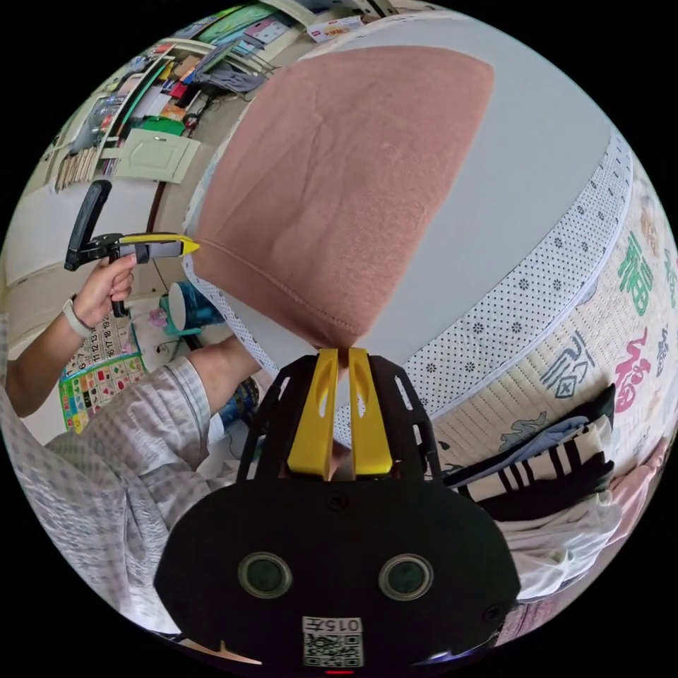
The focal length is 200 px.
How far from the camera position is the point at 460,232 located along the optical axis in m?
0.131

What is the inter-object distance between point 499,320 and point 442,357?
0.065m

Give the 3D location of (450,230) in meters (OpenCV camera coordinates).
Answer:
(0.089, -0.097, 0.134)

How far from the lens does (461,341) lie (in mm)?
164

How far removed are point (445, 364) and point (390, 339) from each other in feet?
0.194

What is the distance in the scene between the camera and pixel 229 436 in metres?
0.967

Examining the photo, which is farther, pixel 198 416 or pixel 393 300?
pixel 198 416

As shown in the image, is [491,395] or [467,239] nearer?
[467,239]

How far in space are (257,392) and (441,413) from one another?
3.391 ft

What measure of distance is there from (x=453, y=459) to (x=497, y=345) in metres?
0.168

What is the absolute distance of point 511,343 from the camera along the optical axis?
0.474 feet

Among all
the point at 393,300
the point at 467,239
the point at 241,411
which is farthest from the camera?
the point at 241,411

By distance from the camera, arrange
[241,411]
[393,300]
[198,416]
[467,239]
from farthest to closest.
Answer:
[241,411] → [198,416] → [393,300] → [467,239]

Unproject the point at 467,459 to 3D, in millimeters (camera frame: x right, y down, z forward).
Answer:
(169, 152, 211)

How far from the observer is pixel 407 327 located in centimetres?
17.9

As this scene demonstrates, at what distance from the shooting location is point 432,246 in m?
0.145

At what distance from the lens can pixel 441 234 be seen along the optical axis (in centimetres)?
13.9

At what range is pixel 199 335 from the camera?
1.119m

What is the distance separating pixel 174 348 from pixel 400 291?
141.1 cm

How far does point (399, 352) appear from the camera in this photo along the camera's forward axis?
0.620 feet

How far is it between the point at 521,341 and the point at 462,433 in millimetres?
132

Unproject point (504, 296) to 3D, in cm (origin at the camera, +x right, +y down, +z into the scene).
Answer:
(14.0, -4.3, 13.5)
